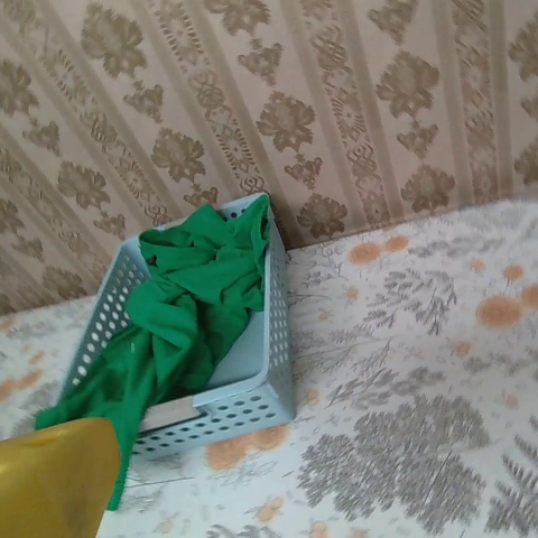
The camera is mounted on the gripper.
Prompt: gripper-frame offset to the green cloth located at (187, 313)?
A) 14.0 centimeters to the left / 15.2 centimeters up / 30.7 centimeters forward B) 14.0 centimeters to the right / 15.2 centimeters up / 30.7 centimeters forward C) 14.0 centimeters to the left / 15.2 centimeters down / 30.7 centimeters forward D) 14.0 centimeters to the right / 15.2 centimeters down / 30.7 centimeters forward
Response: C

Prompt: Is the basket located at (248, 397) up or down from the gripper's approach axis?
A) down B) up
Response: A

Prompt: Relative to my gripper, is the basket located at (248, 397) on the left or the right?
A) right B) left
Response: B

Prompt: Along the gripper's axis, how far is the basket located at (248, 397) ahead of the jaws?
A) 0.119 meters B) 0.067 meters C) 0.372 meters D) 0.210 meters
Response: D

